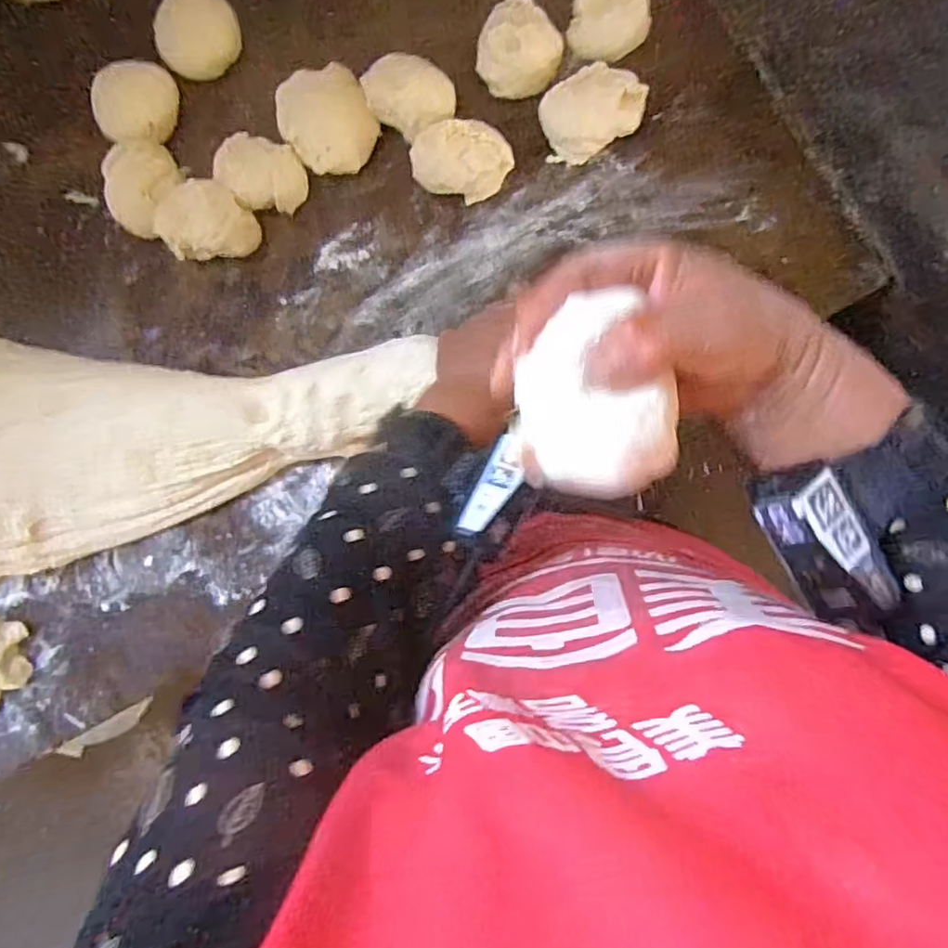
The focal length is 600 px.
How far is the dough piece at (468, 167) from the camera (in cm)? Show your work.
Opposite edges: (409, 162), (514, 162)
True size ≈ 9.1 cm
Apparent size = 514 - 409 = 105 px
Distance = focal length * true size / apparent size = 600 * 9.1 / 105 = 52.0 cm
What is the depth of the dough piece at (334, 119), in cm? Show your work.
Opposite edges: (329, 62), (329, 176)
True size ≈ 10.1 cm
Apparent size = 176 - 62 = 114 px
Distance = focal length * true size / apparent size = 600 * 10.1 / 114 = 53.2 cm
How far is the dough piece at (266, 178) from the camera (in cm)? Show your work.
Opposite edges: (212, 174), (308, 174)
True size ≈ 8.6 cm
Apparent size = 308 - 212 = 96 px
Distance = focal length * true size / apparent size = 600 * 8.6 / 96 = 53.8 cm
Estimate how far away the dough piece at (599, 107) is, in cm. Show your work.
Opposite edges: (548, 145), (647, 85)
True size ≈ 10.0 cm
Apparent size = sqrt((647 - 548)^2 + (145 - 85)^2) = 116 px
Distance = focal length * true size / apparent size = 600 * 10.0 / 116 = 51.7 cm
